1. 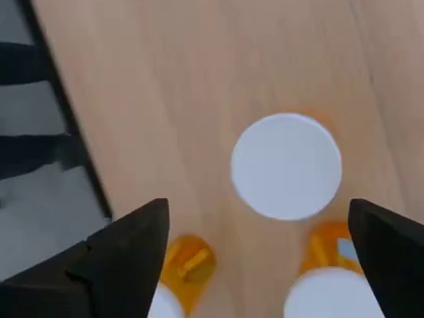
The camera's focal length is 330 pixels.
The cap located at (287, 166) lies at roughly 13.2 centimeters from the camera.
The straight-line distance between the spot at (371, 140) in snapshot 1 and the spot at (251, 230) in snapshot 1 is 9.4 centimeters.
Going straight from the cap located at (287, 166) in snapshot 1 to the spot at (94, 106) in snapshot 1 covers 16.3 centimeters.
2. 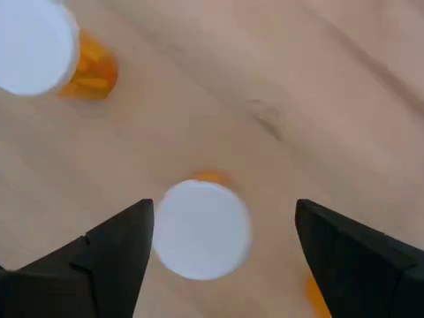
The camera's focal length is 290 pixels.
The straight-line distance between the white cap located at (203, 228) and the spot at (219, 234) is 0.7 centimeters.
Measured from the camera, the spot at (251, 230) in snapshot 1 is 22.0 centimeters away.
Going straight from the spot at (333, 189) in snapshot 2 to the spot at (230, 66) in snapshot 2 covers 12.8 centimeters.
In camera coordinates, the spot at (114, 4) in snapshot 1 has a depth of 21.6 centimeters.
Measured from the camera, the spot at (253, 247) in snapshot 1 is 22.2 centimeters away.
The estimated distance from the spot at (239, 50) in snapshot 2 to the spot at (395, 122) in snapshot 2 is 13.5 centimeters.
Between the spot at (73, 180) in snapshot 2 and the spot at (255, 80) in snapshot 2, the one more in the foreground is the spot at (73, 180) in snapshot 2.
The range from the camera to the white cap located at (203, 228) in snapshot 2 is 12.4 centimeters.
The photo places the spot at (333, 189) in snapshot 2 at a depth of 23.4 centimeters.
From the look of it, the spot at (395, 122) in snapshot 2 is 22.9 centimeters from the camera.
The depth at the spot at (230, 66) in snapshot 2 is 22.6 centimeters.
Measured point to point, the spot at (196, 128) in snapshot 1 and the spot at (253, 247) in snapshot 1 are 8.9 centimeters apart.
